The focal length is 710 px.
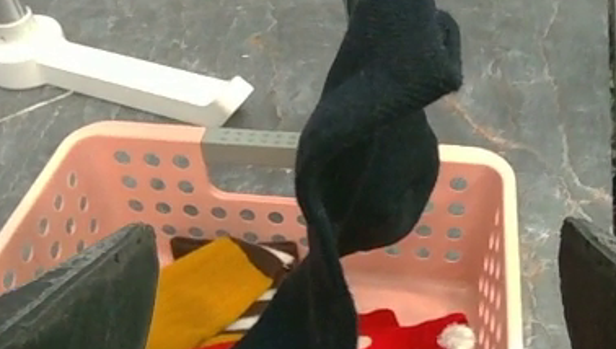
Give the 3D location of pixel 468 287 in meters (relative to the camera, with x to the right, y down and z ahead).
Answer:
(0.081, 0.057, 0.350)

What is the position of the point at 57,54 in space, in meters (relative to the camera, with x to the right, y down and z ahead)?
(-0.177, -0.086, 0.516)

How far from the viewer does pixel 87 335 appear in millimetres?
113

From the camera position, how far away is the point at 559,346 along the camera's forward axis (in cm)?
33.5

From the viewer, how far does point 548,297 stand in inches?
13.98

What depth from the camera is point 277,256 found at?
351mm

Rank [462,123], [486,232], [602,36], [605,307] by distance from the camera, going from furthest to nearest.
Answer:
[602,36] > [462,123] > [486,232] > [605,307]

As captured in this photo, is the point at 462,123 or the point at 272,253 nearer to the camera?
the point at 272,253

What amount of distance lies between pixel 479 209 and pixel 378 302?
0.073 metres

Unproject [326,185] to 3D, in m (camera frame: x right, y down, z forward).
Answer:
(0.005, 0.002, 0.165)

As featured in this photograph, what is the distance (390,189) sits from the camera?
6.68 inches

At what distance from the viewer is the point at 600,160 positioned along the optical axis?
426mm

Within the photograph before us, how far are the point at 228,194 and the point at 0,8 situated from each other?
255mm

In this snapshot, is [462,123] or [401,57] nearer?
[401,57]

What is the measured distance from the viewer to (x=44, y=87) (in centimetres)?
52.3

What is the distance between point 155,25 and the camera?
1.892 ft

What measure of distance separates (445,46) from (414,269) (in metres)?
0.224

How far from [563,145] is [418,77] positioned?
323 mm

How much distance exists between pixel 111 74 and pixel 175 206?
0.170 metres

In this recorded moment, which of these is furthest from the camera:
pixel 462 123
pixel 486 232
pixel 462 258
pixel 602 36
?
pixel 602 36

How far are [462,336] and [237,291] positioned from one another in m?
0.115

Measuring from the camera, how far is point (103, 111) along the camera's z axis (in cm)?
49.6

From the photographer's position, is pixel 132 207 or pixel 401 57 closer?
pixel 401 57
